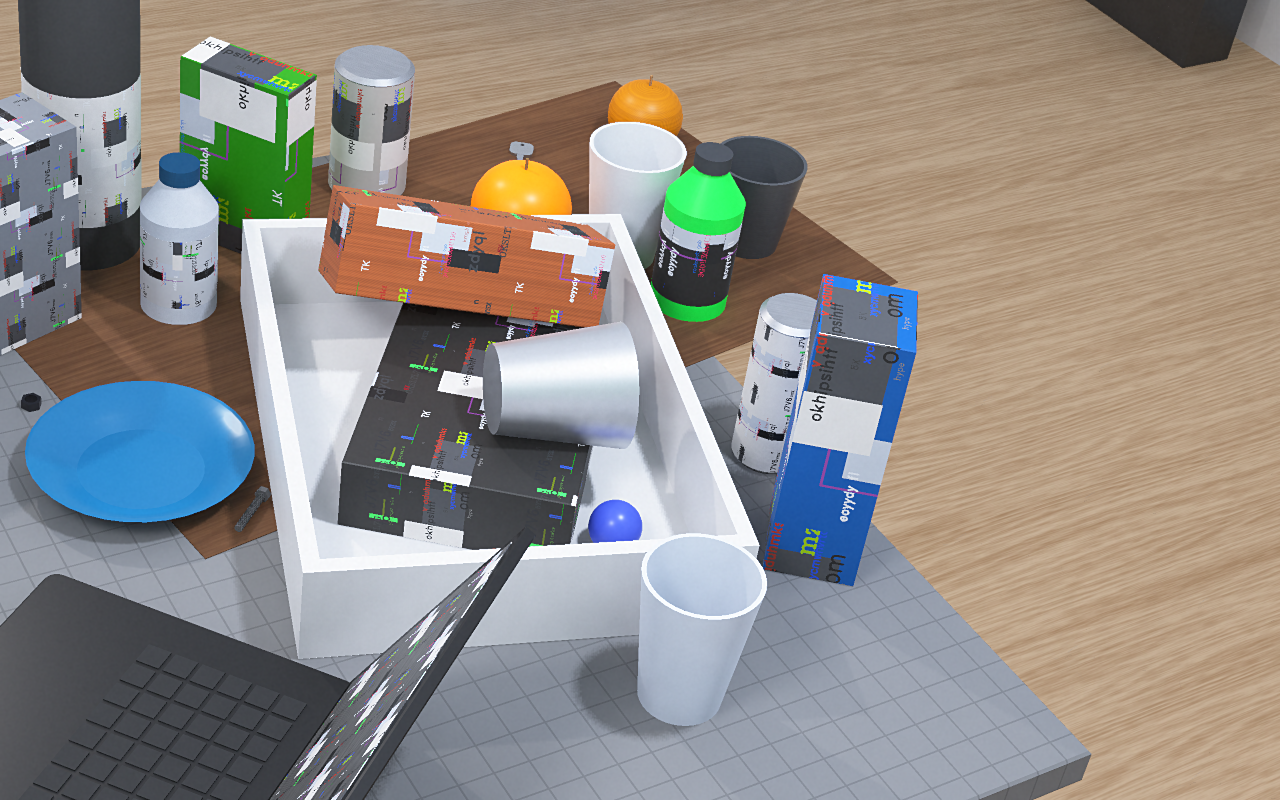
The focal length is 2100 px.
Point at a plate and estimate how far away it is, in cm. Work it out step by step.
Position in the image: (139, 451)
Edge pixels: (25, 451), (253, 451)
Span in the image = 253 - 25 = 228 px
True span ≈ 15.4 cm
Depth = focal length * true span / span in the image = 2100 * 15.4 / 228 = 141.8 cm
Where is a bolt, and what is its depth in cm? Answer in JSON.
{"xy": [255, 504], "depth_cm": 145.1}
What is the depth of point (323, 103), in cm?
372.2
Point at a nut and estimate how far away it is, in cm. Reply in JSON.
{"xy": [28, 400], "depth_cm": 151.5}
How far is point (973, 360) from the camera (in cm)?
336.5
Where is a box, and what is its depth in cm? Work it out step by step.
Position in the image: (841, 428)
Edge pixels: (808, 577), (876, 284)
Span in the image = sqrt((876 - 808)^2 + (577 - 284)^2) = 301 px
True span ≈ 21.8 cm
Depth = focal length * true span / span in the image = 2100 * 21.8 / 301 = 152.1 cm
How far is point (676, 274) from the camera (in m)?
1.689
